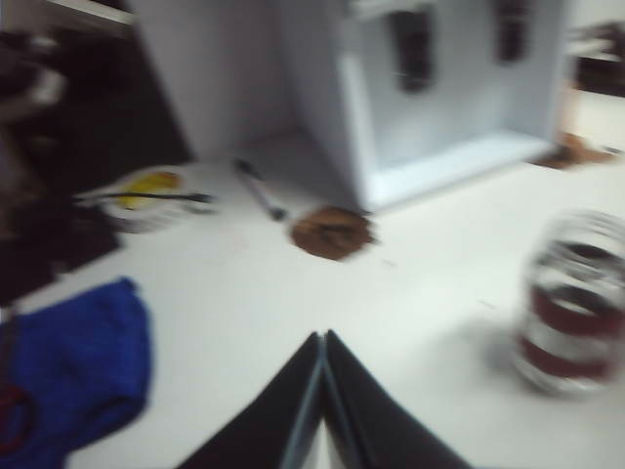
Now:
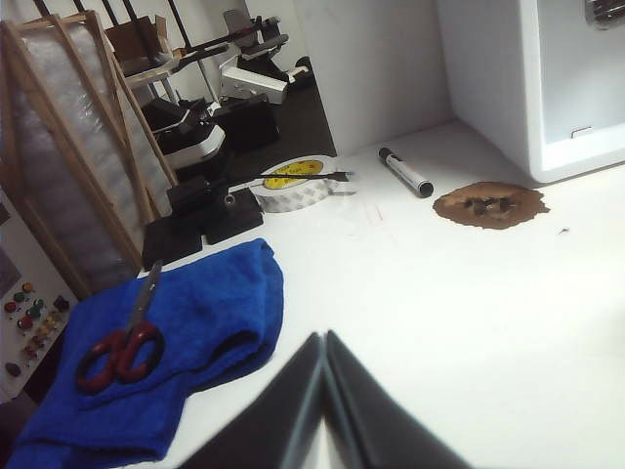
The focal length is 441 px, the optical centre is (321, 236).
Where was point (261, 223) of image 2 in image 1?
[120, 246]
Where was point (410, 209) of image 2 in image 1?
[268, 234]
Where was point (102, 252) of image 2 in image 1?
out of view
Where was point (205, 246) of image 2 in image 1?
[62, 276]
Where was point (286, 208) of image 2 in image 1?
[145, 229]
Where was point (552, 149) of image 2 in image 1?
[377, 179]
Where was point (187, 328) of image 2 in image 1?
[57, 389]
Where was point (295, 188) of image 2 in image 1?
[152, 209]
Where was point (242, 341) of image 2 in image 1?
[117, 400]
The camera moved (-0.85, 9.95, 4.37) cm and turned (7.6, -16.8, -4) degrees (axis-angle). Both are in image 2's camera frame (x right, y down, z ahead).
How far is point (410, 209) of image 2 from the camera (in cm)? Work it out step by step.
In image 1: (268, 234)
Lens distortion: small
Without the rotation = (268, 234) rotated by (-7.6, 16.8, 4) degrees = (397, 294)
Parallax in y = 294 − 209 = 85 px
Pixels from centre = 294 − 236 = 58 px
Depth = (focal length × move down − pixels from centre × move ahead) / parallax = (441 × 9.95 − 58 × 4.37) / 85 = (4387.95 − 253.46) / 85 = 4134.49 / 85 = 48.6 cm
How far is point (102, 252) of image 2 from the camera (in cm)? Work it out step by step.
In image 1: out of view, so can't triangulate
Depth by eye ≈ 190.1 cm
